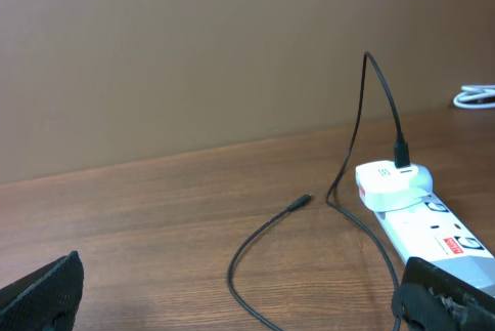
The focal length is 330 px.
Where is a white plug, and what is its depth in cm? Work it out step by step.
Position in the image: (394, 188)
Opposite edges: (394, 164), (394, 209)
Span in pixels = 209 − 164 = 45 px
Real span ≈ 4.8 cm
Distance = focal length × real span / span in pixels = 330 × 4.8 / 45 = 35.2 cm
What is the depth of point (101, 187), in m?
0.598
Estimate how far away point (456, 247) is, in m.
0.282
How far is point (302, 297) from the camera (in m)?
0.301
